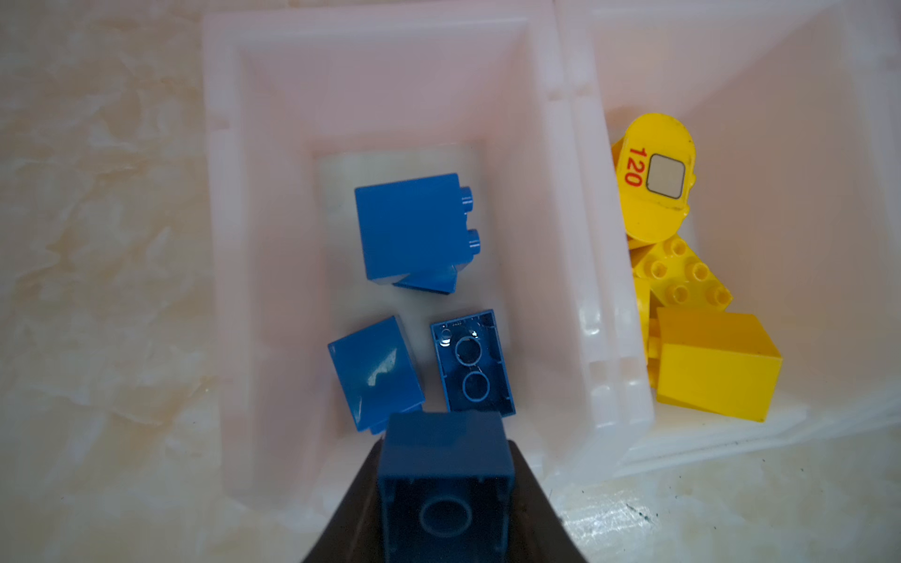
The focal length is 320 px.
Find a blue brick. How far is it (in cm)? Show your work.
Location: (467, 343)
Endpoints: (440, 375), (504, 361)
Size in pixels = sqrt((504 - 440)^2 + (375 - 361)^2) = 66 px
Real size ≈ 3.2 cm
Depth = focal length * real size / size in pixels = 320 * 3.2 / 66 = 15.5 cm
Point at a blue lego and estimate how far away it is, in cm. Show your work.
Location: (464, 491)
Endpoints: (378, 486), (512, 486)
Size in pixels = 512 - 378 = 134 px
Real size ≈ 3.2 cm
Depth = focal length * real size / size in pixels = 320 * 3.2 / 134 = 7.6 cm
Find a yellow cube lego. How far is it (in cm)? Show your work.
Location: (721, 358)
Endpoints: (704, 410), (723, 312)
Size in pixels = sqrt((723 - 704)^2 + (410 - 312)^2) = 100 px
Real size ≈ 4.3 cm
Depth = focal length * real size / size in pixels = 320 * 4.3 / 100 = 13.8 cm
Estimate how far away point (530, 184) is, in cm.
12.6
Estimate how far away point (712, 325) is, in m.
0.144
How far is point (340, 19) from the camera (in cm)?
10.7
